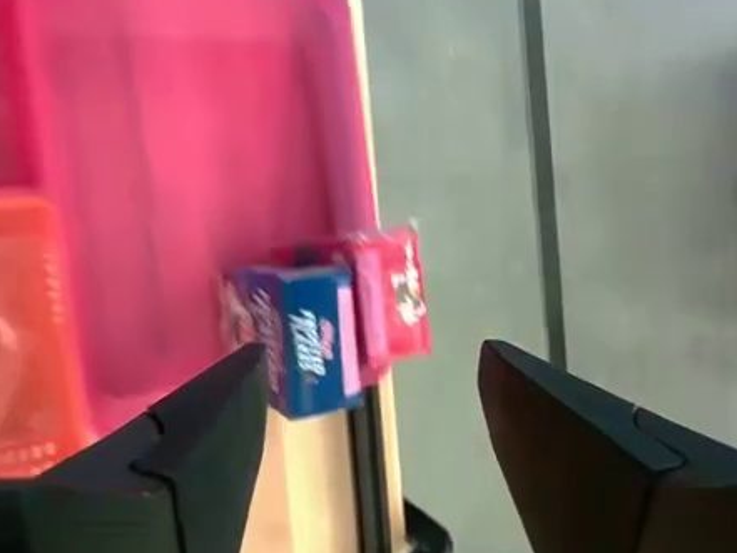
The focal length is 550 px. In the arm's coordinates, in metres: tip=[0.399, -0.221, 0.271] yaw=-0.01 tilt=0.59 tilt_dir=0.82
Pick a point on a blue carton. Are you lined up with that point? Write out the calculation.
Blue carton: pixel (303, 341)
Spot straight below the gripper: (180, 331)
Gap right in the picture ≈ 0.039 m
Gap up in the picture ≈ -0.002 m
Picture right, in the arm's axes = (cos(yaw), sin(yaw)) = (cos(-0.01), sin(-0.01)) = (1.000, -0.010)
Picture up, in the arm's axes = (-sin(yaw), cos(yaw)) = (0.010, 1.000)
Move = gap right × picture right + gap up × picture up = 0.039 × (1.000, -0.010) + (-0.002) × (0.010, 1.000) = (0.039, -0.002) m
Target = tip + move = (0.399, -0.221) + (0.039, -0.002) = (0.438, -0.223) m
Length of the move = √(0.039² + (-0.002)²) = 0.039 m
Lined up (within 0.02 m)? 0.039 ≥ 0.02, so no
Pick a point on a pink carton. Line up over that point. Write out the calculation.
Pink carton: pixel (391, 301)
Spot straight below the gripper: (180, 331)
Gap right in the picture ≈ 0.089 m
Gap up in the picture ≈ 0.018 m
Picture right, in the arm's axes = (cos(yaw), sin(yaw)) = (cos(-0.01), sin(-0.01)) = (1.000, -0.010)
Picture up, in the arm's axes = (-sin(yaw), cos(yaw)) = (0.010, 1.000)
Move = gap right × picture right + gap up × picture up = 0.089 × (1.000, -0.010) + 0.018 × (0.010, 1.000) = (0.089, 0.017) m
Target = tip + move = (0.399, -0.221) + (0.089, 0.017) = (0.488, -0.204) m
Length of the move = √(0.089² + 0.017²) = 0.091 m
Lined up already (within 0.02 m)? 0.091 ≥ 0.02, so no
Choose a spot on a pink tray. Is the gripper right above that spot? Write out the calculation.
Pink tray: pixel (188, 179)
Spot straight below the gripper: (180, 331)
Gap right in the picture ≈ 0.002 m
Gap up in the picture ≈ 0.101 m
Picture right, in the arm's axes = (cos(yaw), sin(yaw)) = (cos(-0.01), sin(-0.01)) = (1.000, -0.010)
Picture up, in the arm's axes = (-sin(yaw), cos(yaw)) = (0.010, 1.000)
Move = gap right × picture right + gap up × picture up = 0.002 × (1.000, -0.010) + 0.101 × (0.010, 1.000) = (0.003, 0.101) m
Target = tip + move = (0.399, -0.221) + (0.003, 0.101) = (0.402, -0.120) m
Length of the move = √(0.003² + 0.101²) = 0.101 m
Lined up (within 0.02 m)? 0.101 ≥ 0.02, so no
